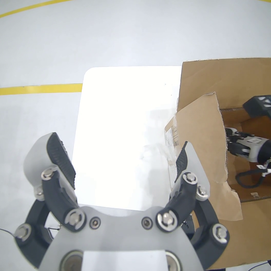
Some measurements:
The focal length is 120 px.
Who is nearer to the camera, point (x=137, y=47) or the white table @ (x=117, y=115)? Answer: I'd say the white table @ (x=117, y=115).
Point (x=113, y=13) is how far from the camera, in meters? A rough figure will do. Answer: 1.38 m.
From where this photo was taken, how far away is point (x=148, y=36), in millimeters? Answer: Maybe 1305 mm.
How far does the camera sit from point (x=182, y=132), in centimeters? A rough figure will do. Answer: Somewhere near 32 cm.
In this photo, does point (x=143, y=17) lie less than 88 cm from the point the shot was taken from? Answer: no
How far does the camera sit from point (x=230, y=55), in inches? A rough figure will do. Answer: It's about 50 in away.
